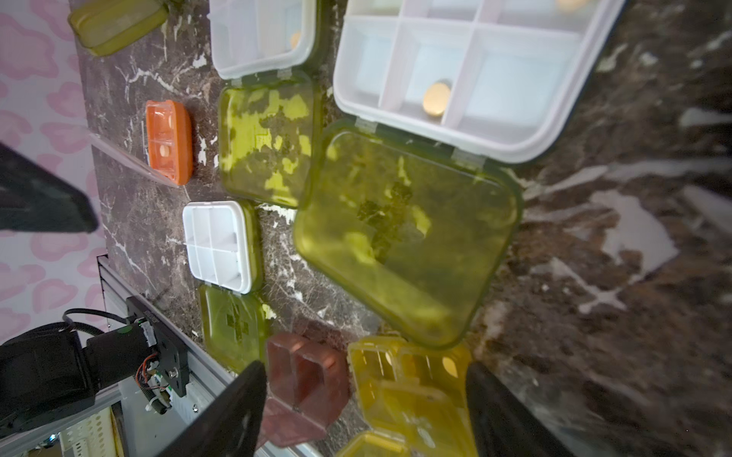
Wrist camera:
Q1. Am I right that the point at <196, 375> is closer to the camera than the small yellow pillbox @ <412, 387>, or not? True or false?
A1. False

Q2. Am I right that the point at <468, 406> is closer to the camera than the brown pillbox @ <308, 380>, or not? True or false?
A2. True

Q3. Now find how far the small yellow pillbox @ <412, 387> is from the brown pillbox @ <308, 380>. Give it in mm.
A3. I'd say 83 millimetres.

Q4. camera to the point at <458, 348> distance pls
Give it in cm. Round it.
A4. I'd estimate 12 centimetres.

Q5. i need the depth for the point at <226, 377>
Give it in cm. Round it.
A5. Approximately 27 centimetres.

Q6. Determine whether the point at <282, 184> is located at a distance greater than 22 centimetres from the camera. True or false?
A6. False

